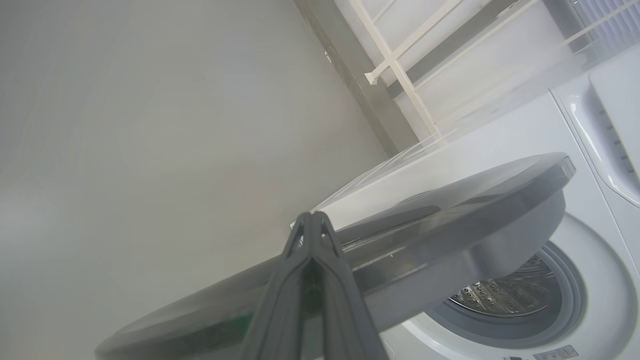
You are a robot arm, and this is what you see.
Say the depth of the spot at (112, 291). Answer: About 47.3cm.
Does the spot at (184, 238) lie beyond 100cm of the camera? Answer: No.
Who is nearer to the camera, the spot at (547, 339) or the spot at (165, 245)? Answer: The spot at (547, 339).
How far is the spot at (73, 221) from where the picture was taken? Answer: About 47.5cm.
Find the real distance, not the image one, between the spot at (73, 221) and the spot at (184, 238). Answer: About 21.5cm.
